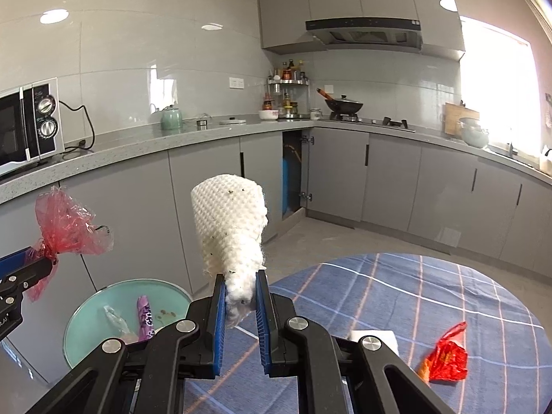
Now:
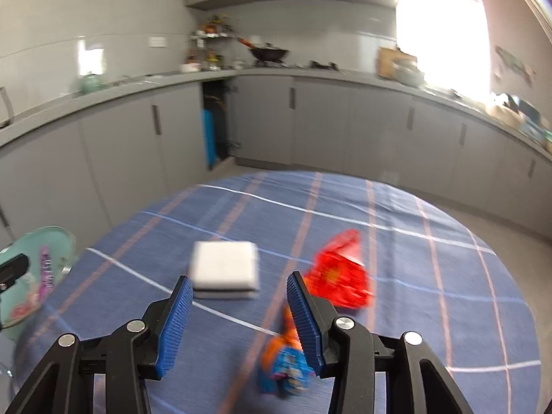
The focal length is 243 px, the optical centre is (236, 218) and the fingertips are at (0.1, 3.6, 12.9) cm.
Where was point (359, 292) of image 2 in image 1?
[459, 369]
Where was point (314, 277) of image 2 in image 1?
[435, 359]
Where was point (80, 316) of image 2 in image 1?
[236, 397]
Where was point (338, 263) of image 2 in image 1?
[451, 348]
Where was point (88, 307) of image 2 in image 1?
[244, 388]
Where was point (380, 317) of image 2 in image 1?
[468, 386]
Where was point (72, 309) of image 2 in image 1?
[226, 390]
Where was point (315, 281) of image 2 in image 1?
[434, 362]
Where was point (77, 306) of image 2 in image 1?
[231, 386]
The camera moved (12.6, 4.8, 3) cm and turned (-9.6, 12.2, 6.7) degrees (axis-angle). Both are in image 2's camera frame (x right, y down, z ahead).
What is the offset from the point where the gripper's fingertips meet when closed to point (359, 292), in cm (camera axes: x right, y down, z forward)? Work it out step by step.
Match in image 1: (459, 369)
Lens distortion: too large to triangulate
Estimated depth ≈ 18.7 cm
Right of the camera ≈ 10.8 cm
Down from the camera ≈ 6.5 cm
Offset = (right, down, depth) − fingertips = (10.8, 6.5, 18.7) − (0.1, 3.6, 12.9) = (10.7, 2.9, 5.8) cm
If I closed now, would that point be between the fingertips? no
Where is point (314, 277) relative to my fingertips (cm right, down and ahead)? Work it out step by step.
Match in image 1: (435, 359)
Lens distortion: too large to triangulate
Estimated depth ≈ 19.9 cm
Right of the camera ≈ 6.8 cm
Down from the camera ≈ 5.1 cm
Offset = (right, down, depth) − fingertips = (6.8, 5.1, 19.9) − (0.1, 3.6, 12.9) = (6.7, 1.5, 7.0) cm
If I closed now, would that point be between the fingertips? no
